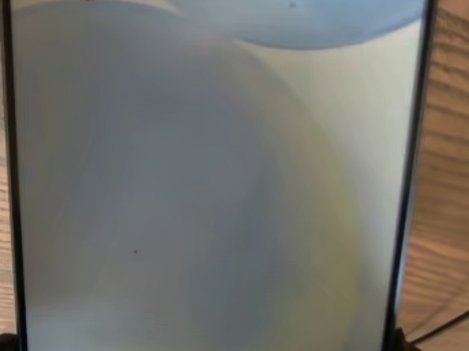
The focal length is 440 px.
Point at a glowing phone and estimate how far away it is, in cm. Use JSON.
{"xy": [210, 203], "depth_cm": 7.8}
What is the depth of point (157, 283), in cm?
8.1
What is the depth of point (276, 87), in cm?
7.4
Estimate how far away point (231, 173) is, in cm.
7.7
